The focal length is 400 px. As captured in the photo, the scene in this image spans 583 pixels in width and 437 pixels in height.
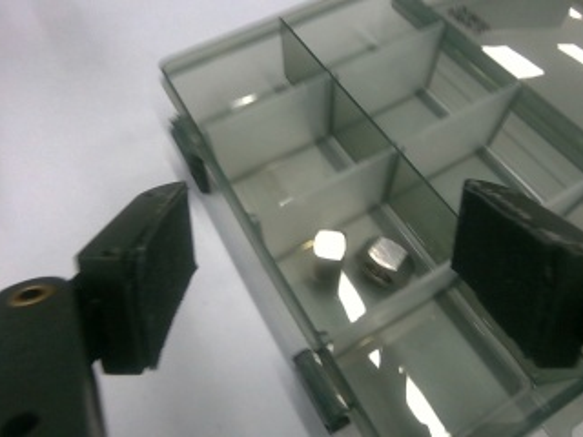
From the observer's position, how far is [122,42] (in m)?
0.26

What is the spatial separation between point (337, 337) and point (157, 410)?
3.13 inches

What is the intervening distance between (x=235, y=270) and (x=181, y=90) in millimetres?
93

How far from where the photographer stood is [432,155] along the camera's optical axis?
6.83 inches

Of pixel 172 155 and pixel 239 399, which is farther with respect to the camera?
pixel 172 155

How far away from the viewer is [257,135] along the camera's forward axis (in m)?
0.18

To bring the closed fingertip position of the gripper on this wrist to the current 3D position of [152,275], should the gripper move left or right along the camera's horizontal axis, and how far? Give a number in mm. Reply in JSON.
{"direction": "left", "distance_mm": 35}

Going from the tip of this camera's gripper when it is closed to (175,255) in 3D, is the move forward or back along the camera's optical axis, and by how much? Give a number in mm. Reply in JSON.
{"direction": "back", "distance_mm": 26}

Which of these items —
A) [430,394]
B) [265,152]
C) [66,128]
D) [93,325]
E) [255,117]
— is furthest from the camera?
[66,128]

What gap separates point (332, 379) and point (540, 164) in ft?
0.49

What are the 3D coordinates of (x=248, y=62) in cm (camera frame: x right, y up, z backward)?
(-2.2, 8.0, -20.4)

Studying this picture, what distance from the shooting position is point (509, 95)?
6.51 inches

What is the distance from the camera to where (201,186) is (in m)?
0.19

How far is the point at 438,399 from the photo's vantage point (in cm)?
14.6

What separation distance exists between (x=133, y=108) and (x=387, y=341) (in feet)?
0.61

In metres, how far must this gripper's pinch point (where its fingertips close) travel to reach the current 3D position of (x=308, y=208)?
0.04

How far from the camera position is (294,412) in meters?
0.15

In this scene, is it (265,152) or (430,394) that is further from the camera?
(265,152)

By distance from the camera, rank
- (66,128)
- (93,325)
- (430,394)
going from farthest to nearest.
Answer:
(66,128)
(430,394)
(93,325)

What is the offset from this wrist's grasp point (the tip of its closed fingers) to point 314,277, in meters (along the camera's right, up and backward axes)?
(0.000, -0.019, -0.059)

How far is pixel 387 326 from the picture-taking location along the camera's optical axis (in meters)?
0.16

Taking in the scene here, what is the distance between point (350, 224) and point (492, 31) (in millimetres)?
163

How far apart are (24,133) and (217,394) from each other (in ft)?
0.60

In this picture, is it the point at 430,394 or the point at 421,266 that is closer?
the point at 430,394

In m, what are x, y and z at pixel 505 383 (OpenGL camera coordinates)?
(0.080, -0.062, -0.146)

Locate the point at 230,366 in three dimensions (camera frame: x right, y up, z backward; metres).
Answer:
(-0.024, -0.058, -0.156)

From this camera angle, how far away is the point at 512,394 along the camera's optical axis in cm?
14.4
